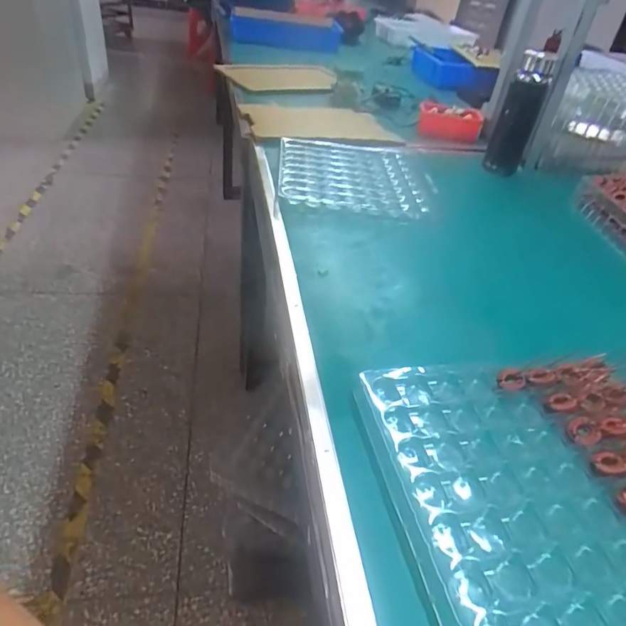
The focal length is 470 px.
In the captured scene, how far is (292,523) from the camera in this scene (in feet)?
2.60

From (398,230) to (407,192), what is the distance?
12.6cm

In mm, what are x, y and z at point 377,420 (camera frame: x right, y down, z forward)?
(58, 96, 421)

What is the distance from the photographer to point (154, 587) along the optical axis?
36.73 inches

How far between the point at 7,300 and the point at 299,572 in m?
1.25

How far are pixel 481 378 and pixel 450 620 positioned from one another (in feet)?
0.77

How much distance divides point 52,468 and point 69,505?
102 mm

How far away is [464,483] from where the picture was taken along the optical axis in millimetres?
387

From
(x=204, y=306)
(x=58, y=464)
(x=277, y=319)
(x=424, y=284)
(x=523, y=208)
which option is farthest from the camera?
(x=204, y=306)

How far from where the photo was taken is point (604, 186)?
0.88 metres

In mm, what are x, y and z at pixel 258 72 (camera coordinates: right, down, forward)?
(-157, -694, 1347)

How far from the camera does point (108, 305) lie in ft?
5.17

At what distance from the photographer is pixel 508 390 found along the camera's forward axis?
46.5cm

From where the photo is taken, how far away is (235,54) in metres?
1.87

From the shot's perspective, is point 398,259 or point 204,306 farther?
point 204,306

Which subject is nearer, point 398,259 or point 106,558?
point 398,259

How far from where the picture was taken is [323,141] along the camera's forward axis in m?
0.96

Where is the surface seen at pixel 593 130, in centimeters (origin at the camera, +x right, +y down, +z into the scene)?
(64.9, -42.2, 108.1)

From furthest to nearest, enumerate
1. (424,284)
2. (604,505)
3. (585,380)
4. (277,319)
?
1. (424,284)
2. (277,319)
3. (585,380)
4. (604,505)

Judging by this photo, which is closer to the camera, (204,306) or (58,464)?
(58,464)

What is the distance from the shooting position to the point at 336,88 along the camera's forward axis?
1403mm

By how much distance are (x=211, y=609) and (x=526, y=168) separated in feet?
3.71

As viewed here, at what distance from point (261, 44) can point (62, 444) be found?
1.64 meters
